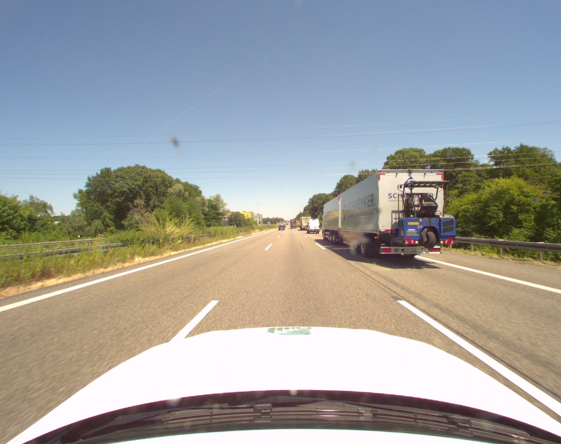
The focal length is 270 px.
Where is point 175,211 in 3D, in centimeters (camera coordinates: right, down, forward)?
(-2703, -264, 7172)

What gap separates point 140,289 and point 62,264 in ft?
13.9

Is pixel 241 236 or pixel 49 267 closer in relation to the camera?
pixel 49 267

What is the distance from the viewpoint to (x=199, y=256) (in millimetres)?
14032

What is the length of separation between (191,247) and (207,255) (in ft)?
17.4

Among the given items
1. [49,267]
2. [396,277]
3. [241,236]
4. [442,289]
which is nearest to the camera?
[442,289]

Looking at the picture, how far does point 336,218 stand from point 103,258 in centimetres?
1433

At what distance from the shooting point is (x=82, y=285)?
24.3ft

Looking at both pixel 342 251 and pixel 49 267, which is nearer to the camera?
pixel 49 267

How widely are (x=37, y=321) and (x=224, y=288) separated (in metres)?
3.38

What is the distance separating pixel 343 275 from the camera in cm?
825

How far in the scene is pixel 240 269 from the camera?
31.5 ft

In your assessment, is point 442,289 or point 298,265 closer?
point 442,289

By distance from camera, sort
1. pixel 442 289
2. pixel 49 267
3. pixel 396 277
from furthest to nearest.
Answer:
pixel 49 267
pixel 396 277
pixel 442 289

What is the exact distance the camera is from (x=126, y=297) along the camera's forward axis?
6.18m

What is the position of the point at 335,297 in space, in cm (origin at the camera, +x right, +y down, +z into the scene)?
(116, 155, 570)

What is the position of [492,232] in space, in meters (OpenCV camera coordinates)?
(13.39, 0.67, 17.09)

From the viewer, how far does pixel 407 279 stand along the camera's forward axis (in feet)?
24.4

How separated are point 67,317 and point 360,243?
1160cm

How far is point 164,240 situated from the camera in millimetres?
17328

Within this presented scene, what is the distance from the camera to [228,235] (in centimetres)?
3351

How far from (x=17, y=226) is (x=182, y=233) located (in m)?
23.9

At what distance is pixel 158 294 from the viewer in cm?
634
